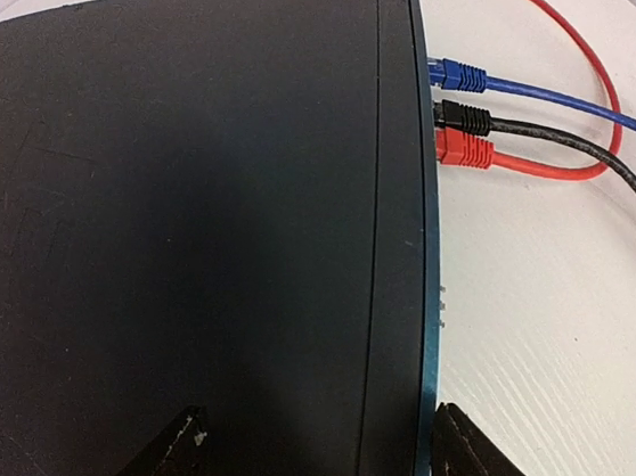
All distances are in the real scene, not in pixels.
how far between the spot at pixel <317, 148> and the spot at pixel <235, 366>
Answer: approx 7.1 centimeters
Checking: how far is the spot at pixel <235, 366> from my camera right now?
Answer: Looks like 9.9 centimeters.
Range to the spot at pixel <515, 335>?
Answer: That's 14.4 centimeters.
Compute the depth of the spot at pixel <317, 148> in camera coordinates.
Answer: About 12.3 centimeters.
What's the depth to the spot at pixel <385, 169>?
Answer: The depth is 12.0 centimeters.
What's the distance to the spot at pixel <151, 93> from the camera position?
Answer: Looks like 13.4 centimeters.
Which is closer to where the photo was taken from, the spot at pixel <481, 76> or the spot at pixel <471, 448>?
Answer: It's the spot at pixel <471, 448>.
